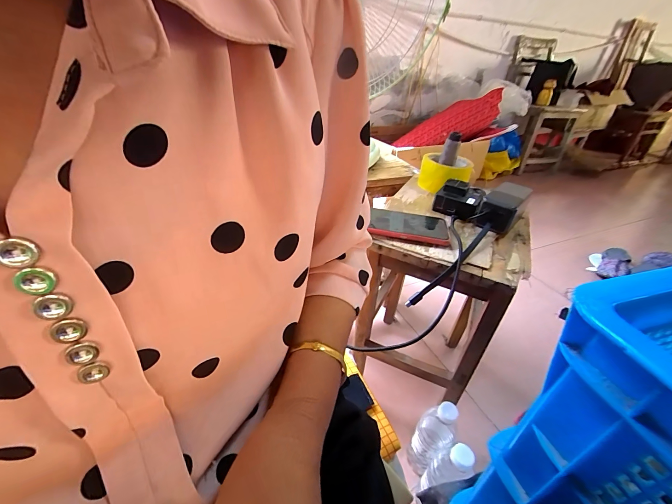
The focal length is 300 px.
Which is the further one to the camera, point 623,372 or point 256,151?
point 623,372

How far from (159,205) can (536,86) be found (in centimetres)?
285.8

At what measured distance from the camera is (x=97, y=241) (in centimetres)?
13.0

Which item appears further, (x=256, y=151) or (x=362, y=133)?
(x=362, y=133)

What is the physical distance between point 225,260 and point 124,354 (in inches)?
2.55

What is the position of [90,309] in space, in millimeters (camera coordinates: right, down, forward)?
(-107, 25, 134)

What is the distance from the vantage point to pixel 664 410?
0.581 ft

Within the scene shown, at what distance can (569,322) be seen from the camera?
22.1cm

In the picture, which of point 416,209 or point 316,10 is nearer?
point 316,10

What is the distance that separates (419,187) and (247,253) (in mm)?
535

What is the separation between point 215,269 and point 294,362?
0.338 feet

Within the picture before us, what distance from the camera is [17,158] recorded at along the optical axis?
111mm

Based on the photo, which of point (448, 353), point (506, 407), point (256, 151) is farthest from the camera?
point (448, 353)

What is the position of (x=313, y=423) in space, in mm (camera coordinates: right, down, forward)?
(-14, 110, 196)

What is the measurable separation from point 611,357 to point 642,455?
0.065m

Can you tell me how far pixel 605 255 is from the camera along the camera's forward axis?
3.894ft

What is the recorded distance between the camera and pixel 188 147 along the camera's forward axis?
5.51 inches

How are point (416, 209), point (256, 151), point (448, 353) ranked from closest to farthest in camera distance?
point (256, 151) < point (416, 209) < point (448, 353)

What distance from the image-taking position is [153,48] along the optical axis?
0.097 metres

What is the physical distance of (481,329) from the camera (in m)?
0.456

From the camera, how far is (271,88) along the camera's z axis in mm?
148

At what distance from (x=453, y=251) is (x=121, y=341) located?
39.4 cm

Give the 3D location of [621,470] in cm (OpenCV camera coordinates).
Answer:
(19.5, 15.0, 20.9)
